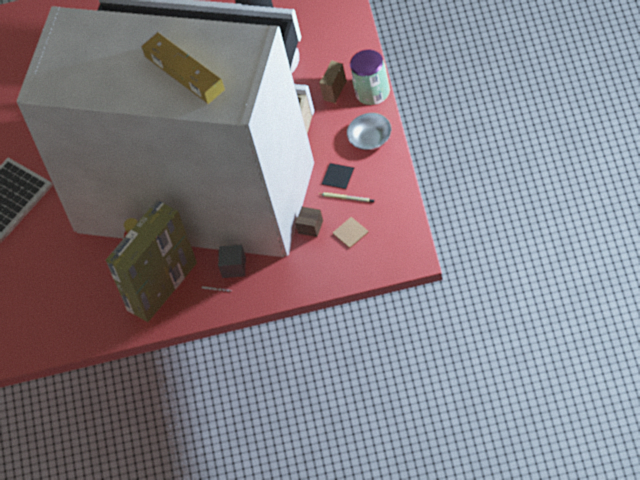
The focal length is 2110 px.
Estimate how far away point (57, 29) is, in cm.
421.0
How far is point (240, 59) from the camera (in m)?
4.099
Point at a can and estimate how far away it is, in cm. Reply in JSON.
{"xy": [369, 77], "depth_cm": 449.0}
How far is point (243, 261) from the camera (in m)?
4.371
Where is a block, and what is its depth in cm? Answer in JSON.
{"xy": [309, 221], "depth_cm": 438.0}
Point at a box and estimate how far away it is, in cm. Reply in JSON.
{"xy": [333, 81], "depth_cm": 454.7}
